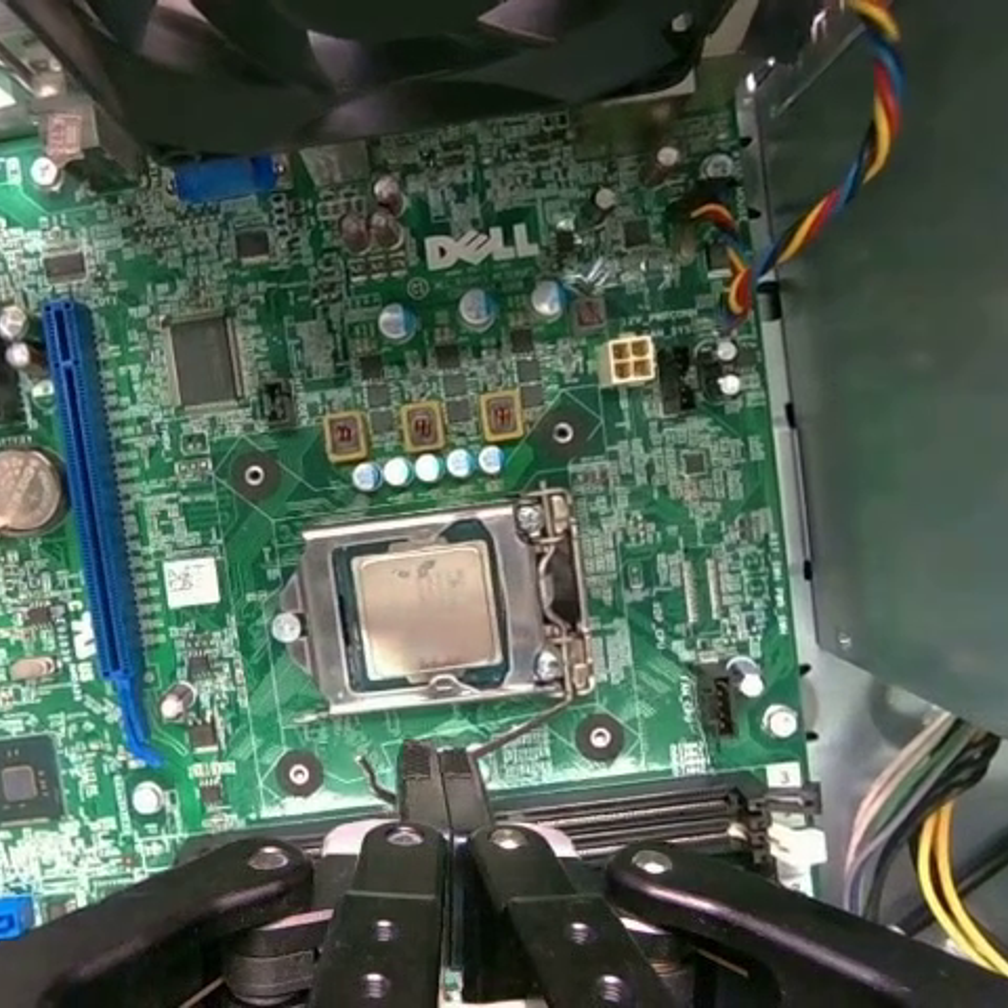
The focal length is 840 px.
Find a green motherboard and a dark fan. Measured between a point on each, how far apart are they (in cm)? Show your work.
Green motherboard: at (311, 368), depth ≈ 20.2 cm
Dark fan: at (200, 74), depth ≈ 13.0 cm
Gap in the image plane ≈ 3.5 cm
Depth gap = 20.2 − 13.0 = 7.2 cm
Straight-line distance = √(gap in the image plane² + depth gap²) = √(3.5² + 7.2²) = 8.0 cm
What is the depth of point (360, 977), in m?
0.077
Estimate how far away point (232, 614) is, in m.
0.207
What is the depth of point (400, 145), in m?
0.198
